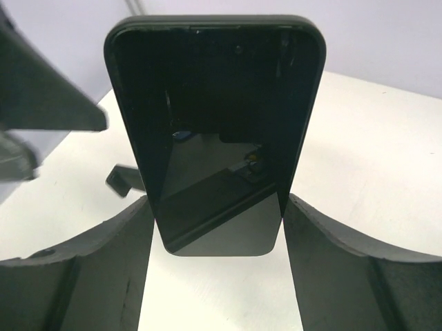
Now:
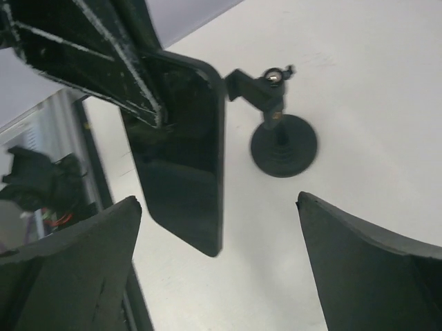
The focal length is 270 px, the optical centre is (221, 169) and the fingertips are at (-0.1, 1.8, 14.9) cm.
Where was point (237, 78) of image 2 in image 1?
[120, 174]
